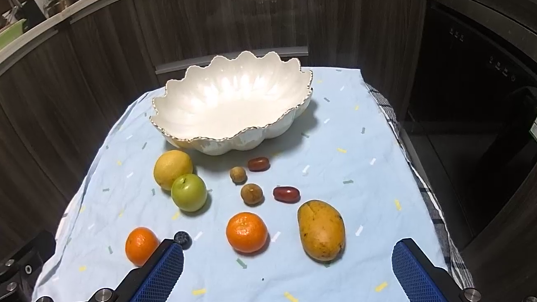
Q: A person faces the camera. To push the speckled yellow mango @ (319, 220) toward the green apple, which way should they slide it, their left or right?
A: right
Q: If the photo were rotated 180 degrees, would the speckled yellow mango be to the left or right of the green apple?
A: left
